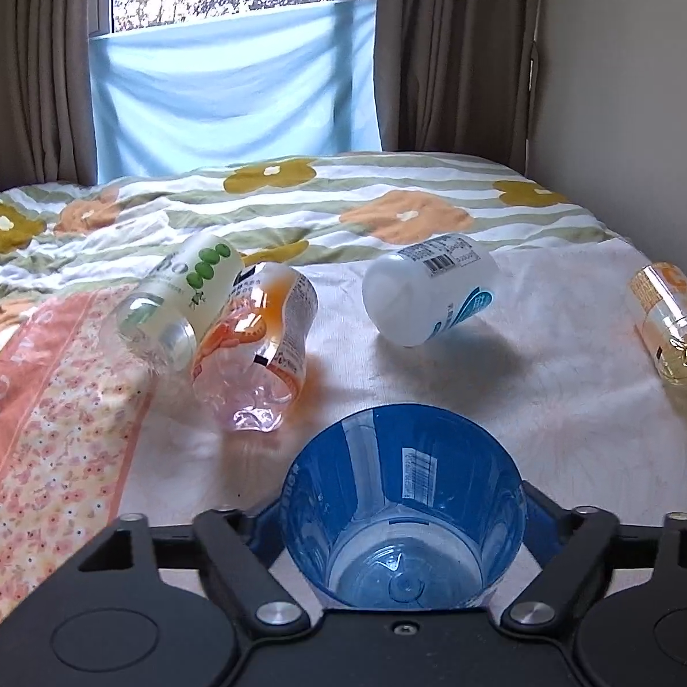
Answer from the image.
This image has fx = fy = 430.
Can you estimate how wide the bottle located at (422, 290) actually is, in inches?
2.2 inches
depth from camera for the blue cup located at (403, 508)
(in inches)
5.4 inches
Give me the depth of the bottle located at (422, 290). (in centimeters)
24.0 centimeters
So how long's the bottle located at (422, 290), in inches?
3.5 inches
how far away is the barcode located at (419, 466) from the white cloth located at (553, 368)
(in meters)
0.173 meters
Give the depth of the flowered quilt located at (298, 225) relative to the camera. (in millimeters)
829 millimeters
